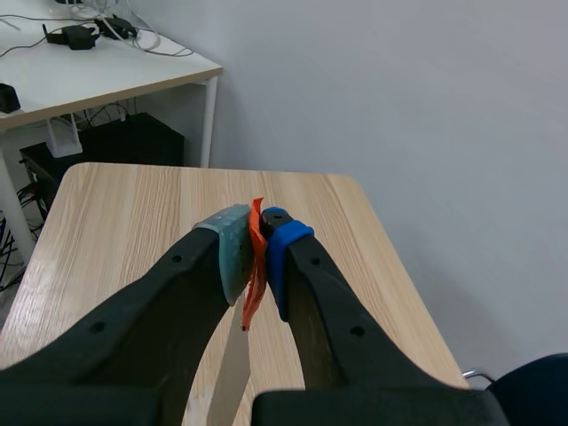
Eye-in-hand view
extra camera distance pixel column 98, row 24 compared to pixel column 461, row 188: 154 millimeters
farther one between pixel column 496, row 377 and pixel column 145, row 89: pixel column 496, row 377
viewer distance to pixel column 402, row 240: 1008 millimeters
